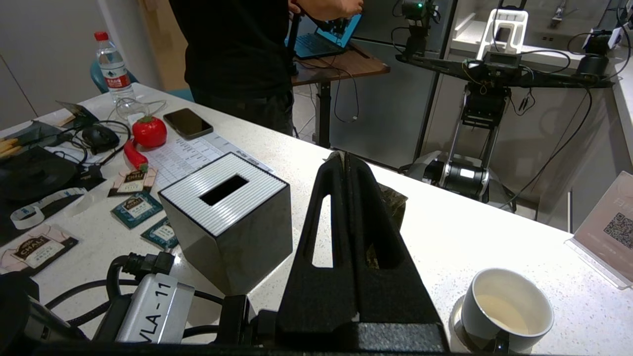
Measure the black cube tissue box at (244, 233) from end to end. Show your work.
True size ≈ 20.2 cm
Edges: (206, 165), (268, 275)
Apparent size = √((268 - 206)² + (275 - 165)²) = 126 px
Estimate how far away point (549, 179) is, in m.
1.584
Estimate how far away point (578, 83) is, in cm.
115.4
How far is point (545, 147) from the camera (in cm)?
153.3
